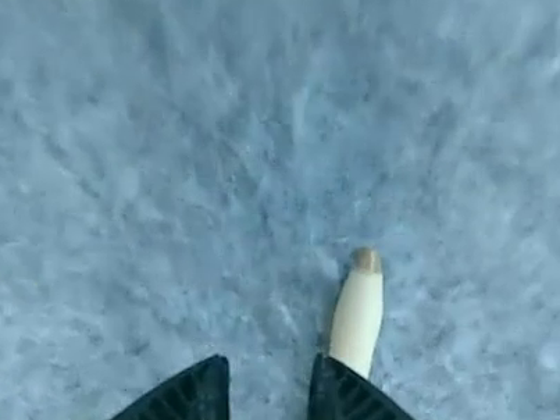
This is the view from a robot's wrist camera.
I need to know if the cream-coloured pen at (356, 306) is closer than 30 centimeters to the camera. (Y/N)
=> Y
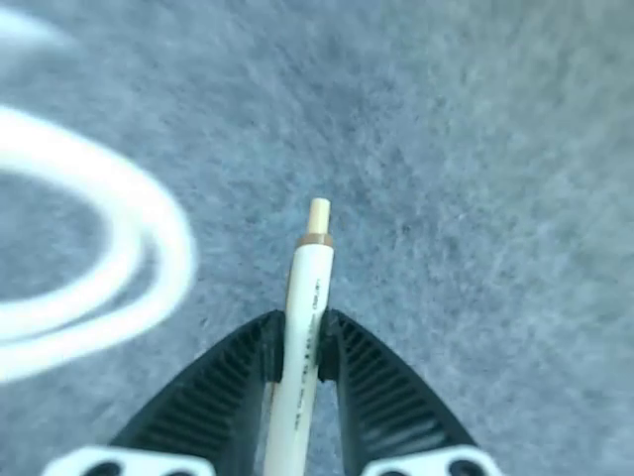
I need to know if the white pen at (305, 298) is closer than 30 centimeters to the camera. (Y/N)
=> Y
